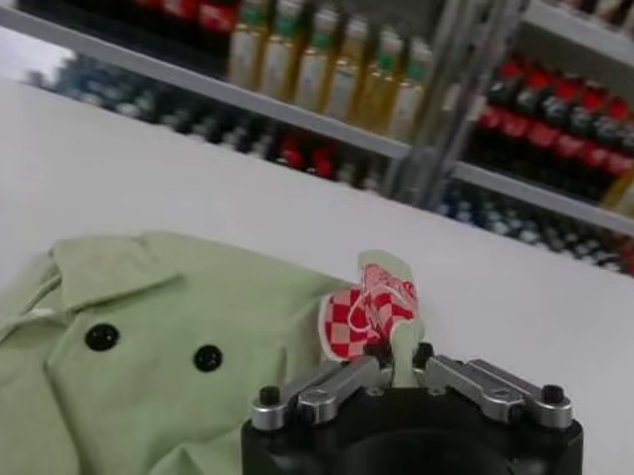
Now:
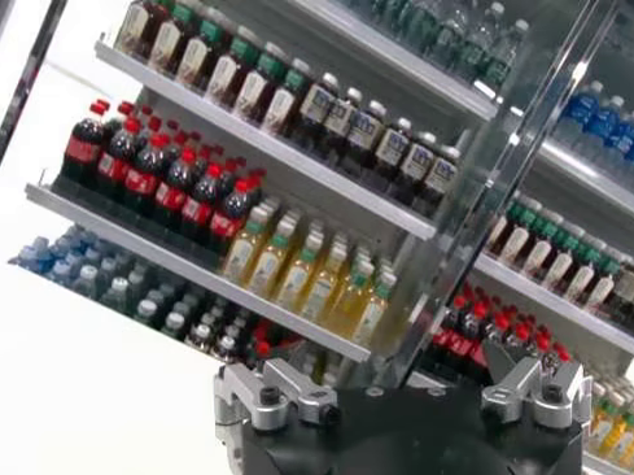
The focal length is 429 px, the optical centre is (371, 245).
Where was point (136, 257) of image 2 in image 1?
[141, 82]
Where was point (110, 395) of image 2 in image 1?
[69, 178]
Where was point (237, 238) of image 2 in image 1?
[235, 31]
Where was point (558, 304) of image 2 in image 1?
out of view
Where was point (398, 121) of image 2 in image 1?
out of view
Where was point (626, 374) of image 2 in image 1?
out of view
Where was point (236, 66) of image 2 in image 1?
out of view
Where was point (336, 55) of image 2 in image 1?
out of view
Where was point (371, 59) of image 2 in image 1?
out of view
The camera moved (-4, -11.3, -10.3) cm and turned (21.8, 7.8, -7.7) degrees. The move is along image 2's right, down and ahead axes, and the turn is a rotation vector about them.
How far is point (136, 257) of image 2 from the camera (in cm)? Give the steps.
Match in image 1: (141, 82)
Lens distortion: small
Without the rotation = (141, 82) rotated by (-21.8, -7.8, 7.7) degrees = (96, 214)
Parallax in y = 214 − 257 = -43 px
Pixels from centre = 214 − 245 = -31 px
Depth = (focal length × move down − pixels from centre × move ahead) ÷ parallax = (429 × (-11.3) − (-31) × (-10.3)) ÷ (-43) = (-4847.7 − 319.3) ÷ (-43) = -5167 ÷ (-43) = 120.2 cm
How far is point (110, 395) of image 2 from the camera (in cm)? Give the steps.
Match in image 1: (69, 178)
Lens distortion: small
Without the rotation = (69, 178) rotated by (-21.8, -7.8, 7.7) degrees = (-24, 296)
Parallax in x = -24 − 110 = -134 px
Pixels from centre = -24 − 371 = -395 px
Depth = (focal length × move right − pixels from centre × move ahead) ÷ parallax = (429 × (-4) − (-395) × (-10.3)) ÷ (-134) = (-1716 − 4068.5) ÷ (-134) = -5784.5 ÷ (-134) = 43.2 cm
